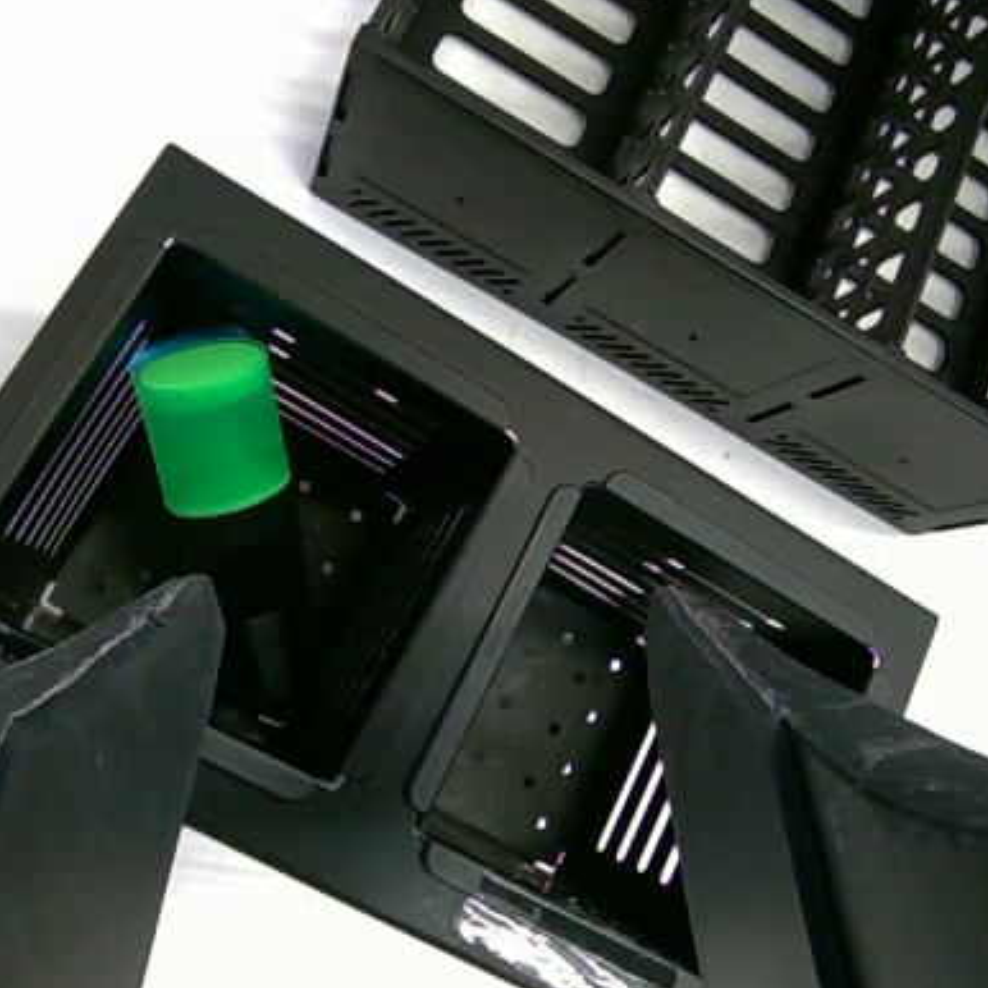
Would a person facing the camera need to reach to their left to get the green cap at [203, 392]? Return JSON. -> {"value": "no"}
If you stood in front of the camera looking at it, would the green cap at [203, 392] be on your right? Return JSON. -> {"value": "yes"}
To set a sponge in the same half of the image as the part of the organizer at [856, 152], should the robot put it in the right or left half? Return JSON. -> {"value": "right"}
